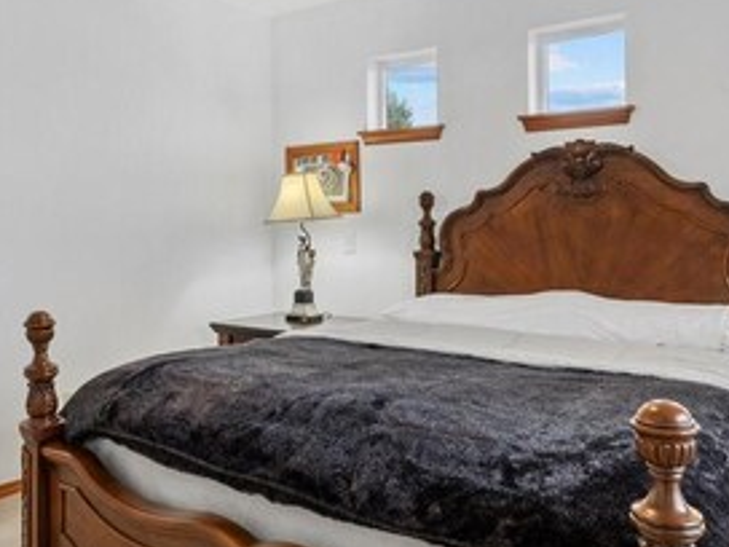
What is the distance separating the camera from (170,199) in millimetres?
4147

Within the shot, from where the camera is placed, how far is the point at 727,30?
325cm

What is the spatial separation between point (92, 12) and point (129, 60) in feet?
1.02

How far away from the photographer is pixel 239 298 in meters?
4.64

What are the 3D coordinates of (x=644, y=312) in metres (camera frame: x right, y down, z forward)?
(1.07, 0.14, 3.04)

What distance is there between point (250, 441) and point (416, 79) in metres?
2.99

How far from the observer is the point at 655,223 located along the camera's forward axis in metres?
3.34

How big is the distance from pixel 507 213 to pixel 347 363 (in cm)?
160

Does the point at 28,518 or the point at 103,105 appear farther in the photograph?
the point at 103,105

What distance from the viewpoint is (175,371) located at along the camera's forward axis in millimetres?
2134

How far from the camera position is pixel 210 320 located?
4457 mm

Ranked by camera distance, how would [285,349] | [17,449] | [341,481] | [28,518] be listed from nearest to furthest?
[341,481] < [28,518] < [285,349] < [17,449]

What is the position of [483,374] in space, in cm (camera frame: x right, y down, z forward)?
(35, 30, 234)

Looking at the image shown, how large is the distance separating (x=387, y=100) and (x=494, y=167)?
0.88m

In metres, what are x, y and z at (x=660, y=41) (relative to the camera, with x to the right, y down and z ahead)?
(1.29, -1.03, 3.40)

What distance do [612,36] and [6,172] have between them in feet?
9.48

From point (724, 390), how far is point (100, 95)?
120 inches

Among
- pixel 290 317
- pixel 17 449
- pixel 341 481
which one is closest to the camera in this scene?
pixel 341 481

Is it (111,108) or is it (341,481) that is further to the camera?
(111,108)

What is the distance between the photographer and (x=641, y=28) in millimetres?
3440

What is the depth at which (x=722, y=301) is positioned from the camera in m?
3.20

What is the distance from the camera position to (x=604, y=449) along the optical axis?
1.52 meters

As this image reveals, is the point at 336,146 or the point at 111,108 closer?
the point at 111,108
